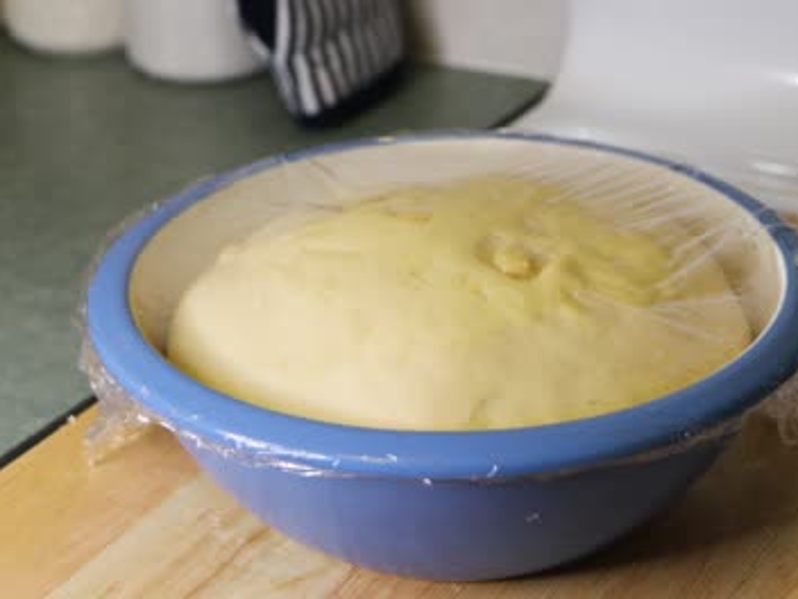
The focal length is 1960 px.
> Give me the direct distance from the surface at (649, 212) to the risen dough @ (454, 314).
16.7 cm
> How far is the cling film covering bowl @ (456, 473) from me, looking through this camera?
72.1 cm
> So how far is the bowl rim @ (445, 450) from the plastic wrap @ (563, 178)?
28.3 cm
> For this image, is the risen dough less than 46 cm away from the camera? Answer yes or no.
no
